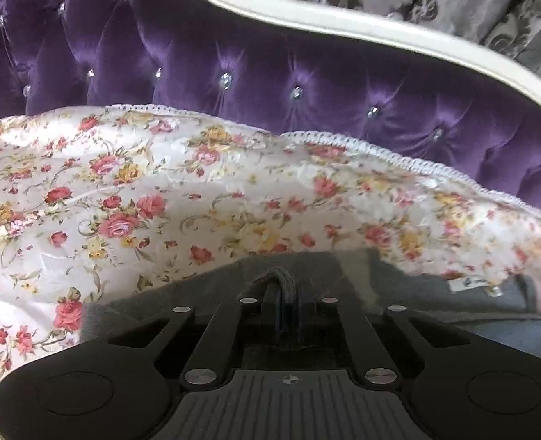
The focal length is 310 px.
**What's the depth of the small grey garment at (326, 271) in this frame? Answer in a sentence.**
In camera coordinates, the small grey garment at (326, 271) has a depth of 18.6 centimeters.

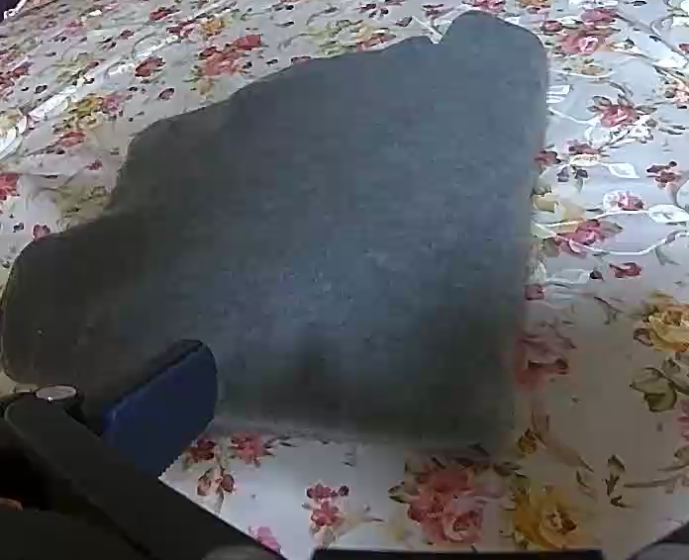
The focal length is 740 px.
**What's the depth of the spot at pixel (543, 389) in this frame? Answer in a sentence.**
In camera coordinates, the spot at pixel (543, 389) has a depth of 23.7 centimeters.

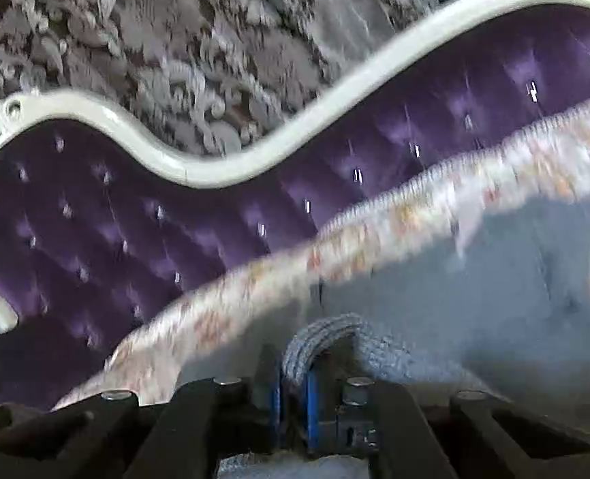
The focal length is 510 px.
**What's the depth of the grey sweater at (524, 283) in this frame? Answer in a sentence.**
In camera coordinates, the grey sweater at (524, 283) has a depth of 34.5 centimeters.

